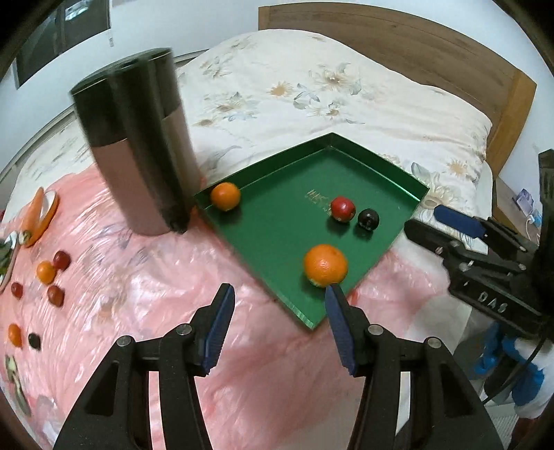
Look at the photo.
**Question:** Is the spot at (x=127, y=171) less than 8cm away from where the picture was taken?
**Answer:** no

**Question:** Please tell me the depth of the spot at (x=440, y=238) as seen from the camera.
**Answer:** I'd say 11.8cm.

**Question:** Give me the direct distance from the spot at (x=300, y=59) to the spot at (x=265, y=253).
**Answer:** The distance is about 74.8cm.

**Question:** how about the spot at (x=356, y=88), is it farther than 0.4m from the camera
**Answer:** yes

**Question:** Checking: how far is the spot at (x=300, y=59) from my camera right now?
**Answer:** The spot at (x=300, y=59) sits about 58.1cm away.

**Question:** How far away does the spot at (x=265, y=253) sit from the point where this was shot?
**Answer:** The depth is 24.4cm.

